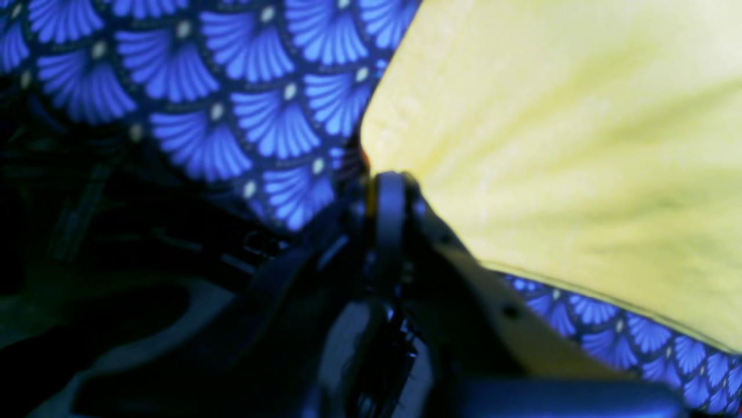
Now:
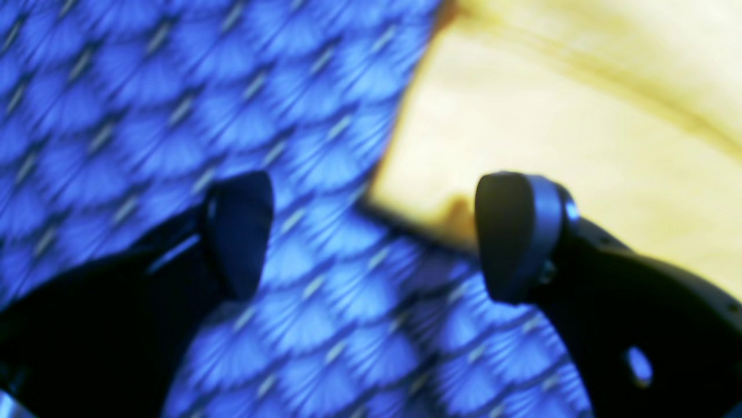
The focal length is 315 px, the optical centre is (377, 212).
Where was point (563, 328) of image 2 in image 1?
on the gripper
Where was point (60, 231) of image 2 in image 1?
out of view
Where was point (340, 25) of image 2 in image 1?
out of view
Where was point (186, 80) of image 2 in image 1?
out of view
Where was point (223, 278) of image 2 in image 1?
on the gripper
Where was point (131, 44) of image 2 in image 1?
out of view
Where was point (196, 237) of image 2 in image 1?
on the gripper
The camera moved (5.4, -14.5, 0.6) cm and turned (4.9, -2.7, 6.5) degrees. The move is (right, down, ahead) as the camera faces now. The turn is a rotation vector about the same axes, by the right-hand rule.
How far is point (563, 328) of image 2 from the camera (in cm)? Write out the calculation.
Match in image 1: it moves with the camera, so can't triangulate
Depth ≈ 7.2 cm
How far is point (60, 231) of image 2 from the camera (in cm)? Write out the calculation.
Match in image 1: out of view, so can't triangulate
Depth ≈ 11.4 cm
